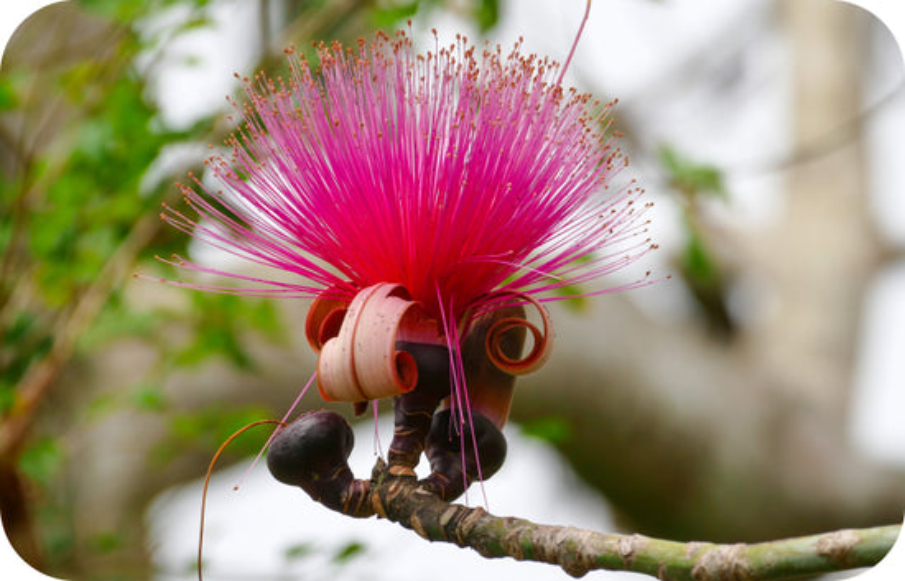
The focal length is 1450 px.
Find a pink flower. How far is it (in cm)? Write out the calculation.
Location: (418, 185)
Edge pixels: (181, 188), (639, 191)
Size in the image = √((639 − 181)² + (191 − 188)²) = 458 px
True size ≈ 11.0 cm
Distance from the camera = focal length × true size / size in the image = 1450 × 11.0 / 458 = 34.8 cm
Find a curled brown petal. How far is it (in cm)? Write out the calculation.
Location: (369, 348)
Edge pixels: (343, 400), (400, 285)
Size in the image = √((400 − 343)² + (400 − 285)²) = 128 px
True size ≈ 2.9 cm
Distance from the camera = focal length × true size / size in the image = 1450 × 2.9 / 128 = 32.9 cm
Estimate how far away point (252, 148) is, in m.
0.36
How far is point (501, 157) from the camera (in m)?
0.34
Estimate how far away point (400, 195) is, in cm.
34.8
